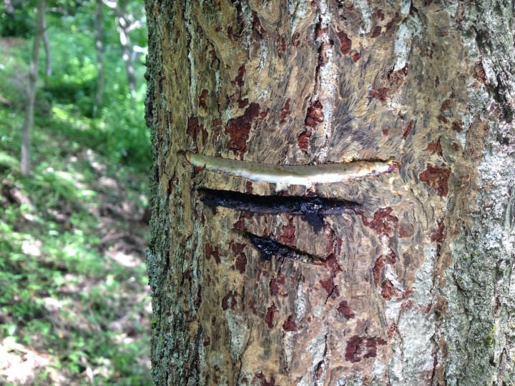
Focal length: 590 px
Looking at this photo, what's the depth of the horizontal cut in bark near x=293, y=171 (centimeters)? Leave out the unit. -> 38.3
How much is the width of the horizontal cut in bark near x=293, y=171 (centimeters)? Leave out the unit. -> 1.1
So how long's the horizontal cut in bark near x=293, y=171 (centimeters)? Leave out the unit. -> 14.0
